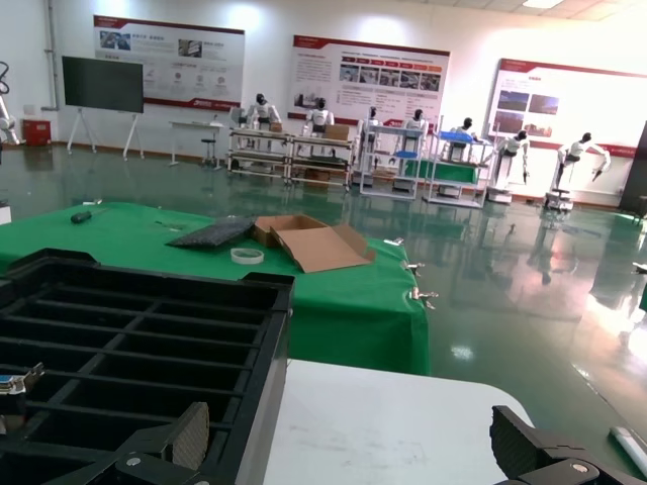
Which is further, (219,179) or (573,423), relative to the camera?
(219,179)

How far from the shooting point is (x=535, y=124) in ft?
21.821

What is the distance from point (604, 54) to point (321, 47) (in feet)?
15.121

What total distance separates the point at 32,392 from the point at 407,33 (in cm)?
737.9

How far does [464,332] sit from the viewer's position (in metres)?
2.747

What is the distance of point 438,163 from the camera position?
6.423 m

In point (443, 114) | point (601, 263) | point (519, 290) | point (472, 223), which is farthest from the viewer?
point (443, 114)

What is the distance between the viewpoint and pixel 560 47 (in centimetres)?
640.0

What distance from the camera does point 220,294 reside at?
19.55 inches

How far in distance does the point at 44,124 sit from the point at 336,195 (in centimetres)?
523.7

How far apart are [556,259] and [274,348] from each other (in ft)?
16.352

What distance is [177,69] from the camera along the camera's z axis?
692.2 cm

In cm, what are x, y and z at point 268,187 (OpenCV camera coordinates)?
(-91.1, -92.0, 631.9)

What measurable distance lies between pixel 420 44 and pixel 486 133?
6.155ft

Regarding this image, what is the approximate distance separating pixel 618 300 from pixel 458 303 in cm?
170.0

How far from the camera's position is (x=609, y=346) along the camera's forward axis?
2.810 m

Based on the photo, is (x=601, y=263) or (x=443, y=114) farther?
(x=443, y=114)

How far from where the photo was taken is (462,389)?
606 millimetres

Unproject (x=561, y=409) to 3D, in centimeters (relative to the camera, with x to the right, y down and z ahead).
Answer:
(125.3, 87.5, 208.0)

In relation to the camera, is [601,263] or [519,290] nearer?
[519,290]

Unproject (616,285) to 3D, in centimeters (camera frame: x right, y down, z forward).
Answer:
(297.8, 41.3, 401.4)

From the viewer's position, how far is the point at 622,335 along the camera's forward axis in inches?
117.00

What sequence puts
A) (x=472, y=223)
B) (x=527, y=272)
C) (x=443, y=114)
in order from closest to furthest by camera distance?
1. (x=527, y=272)
2. (x=472, y=223)
3. (x=443, y=114)
